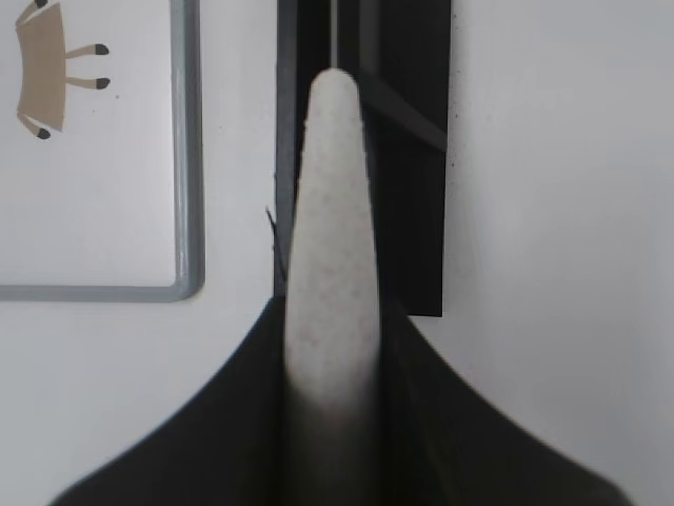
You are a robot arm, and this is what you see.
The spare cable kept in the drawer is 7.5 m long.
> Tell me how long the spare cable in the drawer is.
The spare cable is 7.5 m long.
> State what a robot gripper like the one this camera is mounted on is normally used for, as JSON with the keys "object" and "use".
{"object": "robot gripper", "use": "grasping and moving things"}
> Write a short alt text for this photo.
Pale gripper finger over a white surface
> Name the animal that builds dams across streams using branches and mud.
The beaver builds dams from branches and mud.
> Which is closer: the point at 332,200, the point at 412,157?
the point at 332,200
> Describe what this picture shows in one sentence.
A long, pale, rounded finger on a dark mount reaches over a black rectangular object on a white surface, with part of a grey-edged white panel bearing a tan animal-like drawing at the upper left.
